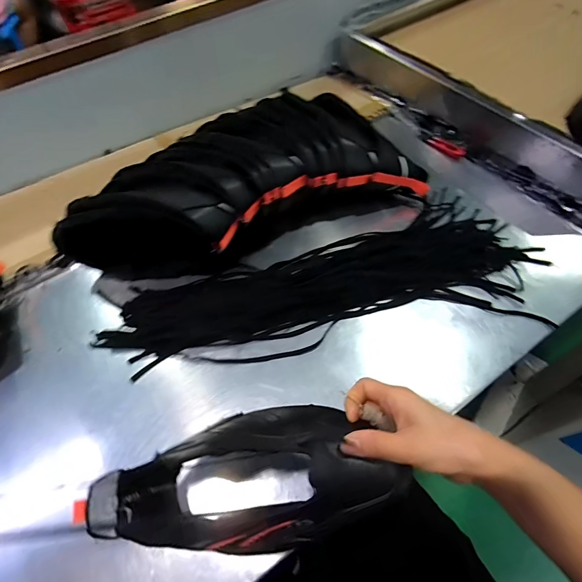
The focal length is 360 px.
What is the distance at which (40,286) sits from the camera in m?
0.530

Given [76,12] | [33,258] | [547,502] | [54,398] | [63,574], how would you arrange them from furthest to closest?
[76,12] > [33,258] > [54,398] > [63,574] > [547,502]

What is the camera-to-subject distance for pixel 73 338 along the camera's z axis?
47.8 cm

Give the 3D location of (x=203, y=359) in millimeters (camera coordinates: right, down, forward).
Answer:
(-111, 87, 460)

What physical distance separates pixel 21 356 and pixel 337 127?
546mm

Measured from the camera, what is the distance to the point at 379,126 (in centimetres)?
74.4

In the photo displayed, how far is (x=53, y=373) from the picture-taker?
45.7 centimetres

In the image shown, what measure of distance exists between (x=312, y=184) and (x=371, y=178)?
0.092m

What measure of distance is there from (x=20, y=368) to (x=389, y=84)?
0.812 m

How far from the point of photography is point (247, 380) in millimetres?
447

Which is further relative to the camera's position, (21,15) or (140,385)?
(21,15)

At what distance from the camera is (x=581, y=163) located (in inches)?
20.54

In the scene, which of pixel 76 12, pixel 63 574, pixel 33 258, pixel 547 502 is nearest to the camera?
pixel 547 502

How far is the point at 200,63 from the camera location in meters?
0.819

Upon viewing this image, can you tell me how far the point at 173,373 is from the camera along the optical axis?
0.450 m

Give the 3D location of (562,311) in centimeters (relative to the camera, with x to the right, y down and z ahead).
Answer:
(37.2, 2.9, 49.8)

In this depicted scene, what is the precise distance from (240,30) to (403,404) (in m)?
0.833

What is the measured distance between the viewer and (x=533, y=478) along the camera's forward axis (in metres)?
0.274

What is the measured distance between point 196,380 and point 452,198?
477mm

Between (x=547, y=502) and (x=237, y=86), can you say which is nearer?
(x=547, y=502)

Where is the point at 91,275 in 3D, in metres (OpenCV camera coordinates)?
(-0.289, -0.023, 0.527)

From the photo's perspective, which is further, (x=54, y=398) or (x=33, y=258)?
(x=33, y=258)

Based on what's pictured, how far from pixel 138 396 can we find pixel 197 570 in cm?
19.2
